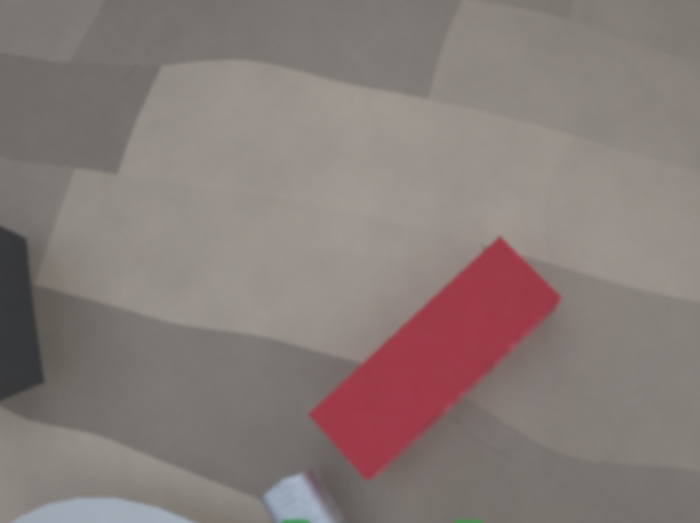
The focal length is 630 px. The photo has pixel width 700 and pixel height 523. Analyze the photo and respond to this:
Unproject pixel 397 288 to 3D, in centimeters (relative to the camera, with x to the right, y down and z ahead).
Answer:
(1.7, 0.9, 21.9)

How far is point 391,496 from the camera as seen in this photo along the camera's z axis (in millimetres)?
198

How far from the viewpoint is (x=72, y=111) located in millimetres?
277

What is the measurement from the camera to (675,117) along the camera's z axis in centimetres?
21.6

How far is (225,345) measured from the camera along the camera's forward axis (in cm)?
22.6

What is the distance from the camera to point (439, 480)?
197mm

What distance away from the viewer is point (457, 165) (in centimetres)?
22.7

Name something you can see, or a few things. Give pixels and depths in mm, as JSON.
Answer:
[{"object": "block", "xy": [435, 359], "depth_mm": 189}]

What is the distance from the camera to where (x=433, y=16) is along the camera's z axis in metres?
0.249

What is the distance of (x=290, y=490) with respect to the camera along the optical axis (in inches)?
7.32
